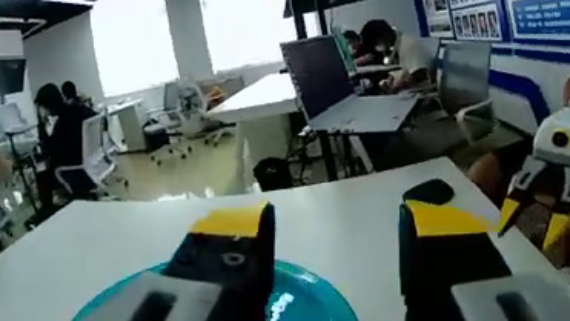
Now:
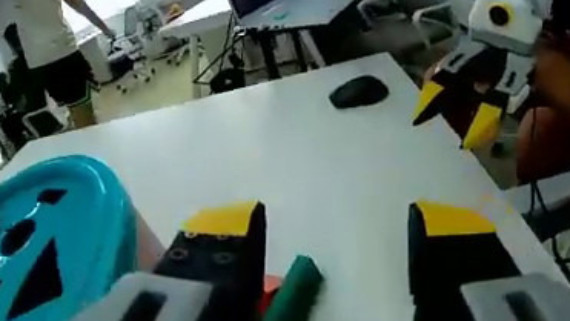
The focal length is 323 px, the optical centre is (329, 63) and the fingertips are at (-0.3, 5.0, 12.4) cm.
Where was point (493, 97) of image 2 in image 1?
[559, 207]
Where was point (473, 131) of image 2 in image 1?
[549, 239]
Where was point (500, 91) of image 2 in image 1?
[563, 201]
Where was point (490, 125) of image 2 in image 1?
[560, 231]
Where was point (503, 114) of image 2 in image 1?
[568, 220]
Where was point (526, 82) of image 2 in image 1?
out of view
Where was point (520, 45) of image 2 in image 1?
out of view
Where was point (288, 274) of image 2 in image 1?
out of view
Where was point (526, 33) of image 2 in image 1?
out of view
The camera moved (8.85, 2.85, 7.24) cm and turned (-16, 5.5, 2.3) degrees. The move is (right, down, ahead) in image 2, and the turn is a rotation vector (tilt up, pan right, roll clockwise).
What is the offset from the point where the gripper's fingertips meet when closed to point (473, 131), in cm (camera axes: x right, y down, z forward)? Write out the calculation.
In image 1: (549, 239)
Lens distortion: too large to triangulate
Depth by eye ~ 25.5 cm
Right of the camera ~ 12.5 cm
Down from the camera ~ 5.9 cm
From the fingertips = (right, down, depth) - fingertips = (12.5, 5.9, 25.5) - (-0.3, 5.0, 12.4) = (12.8, 0.9, 13.1) cm
Would closing now pinch that exact spot? no
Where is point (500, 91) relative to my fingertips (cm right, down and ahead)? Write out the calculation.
In image 1: (563, 201)
Lens distortion: too large to triangulate
Depth by eye ~ 27.4 cm
Right of the camera ~ 16.1 cm
Down from the camera ~ 2.6 cm
From the fingertips = (right, down, depth) - fingertips = (16.1, 2.6, 27.4) - (-0.3, 5.0, 12.4) = (16.4, -2.4, 15.0) cm
Would closing now pinch that exact spot? no
